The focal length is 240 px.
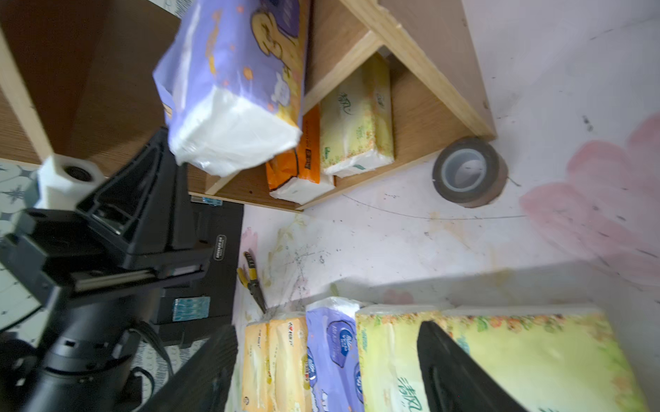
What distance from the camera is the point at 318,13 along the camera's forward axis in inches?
6.31

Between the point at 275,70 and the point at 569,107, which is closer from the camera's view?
the point at 275,70

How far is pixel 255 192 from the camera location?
15.18 inches

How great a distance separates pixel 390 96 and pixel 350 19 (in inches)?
6.77

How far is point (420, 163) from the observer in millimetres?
279

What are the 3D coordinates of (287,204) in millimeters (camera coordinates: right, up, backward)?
(-77, 2, -423)

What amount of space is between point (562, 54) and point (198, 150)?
29.0cm

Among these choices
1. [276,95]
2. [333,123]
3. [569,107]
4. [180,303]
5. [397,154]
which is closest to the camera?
[276,95]

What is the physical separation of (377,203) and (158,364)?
0.736 m

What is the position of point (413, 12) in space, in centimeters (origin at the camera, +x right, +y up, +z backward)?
(4.8, 10.4, -13.5)

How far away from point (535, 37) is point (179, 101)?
29.4 centimetres

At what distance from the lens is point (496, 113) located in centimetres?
22.7

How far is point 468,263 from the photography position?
22.7 centimetres

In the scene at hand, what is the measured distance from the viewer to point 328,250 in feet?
1.237

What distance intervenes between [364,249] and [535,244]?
178mm

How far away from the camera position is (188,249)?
0.178m

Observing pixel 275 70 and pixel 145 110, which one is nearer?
pixel 275 70

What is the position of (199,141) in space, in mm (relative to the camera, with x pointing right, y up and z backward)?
(-74, 34, -131)

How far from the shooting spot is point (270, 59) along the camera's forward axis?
0.121m

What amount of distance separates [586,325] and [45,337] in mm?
317

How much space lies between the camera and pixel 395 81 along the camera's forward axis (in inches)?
11.64

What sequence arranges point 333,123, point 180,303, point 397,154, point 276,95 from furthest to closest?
1. point 180,303
2. point 333,123
3. point 397,154
4. point 276,95

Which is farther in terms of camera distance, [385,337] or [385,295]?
[385,295]
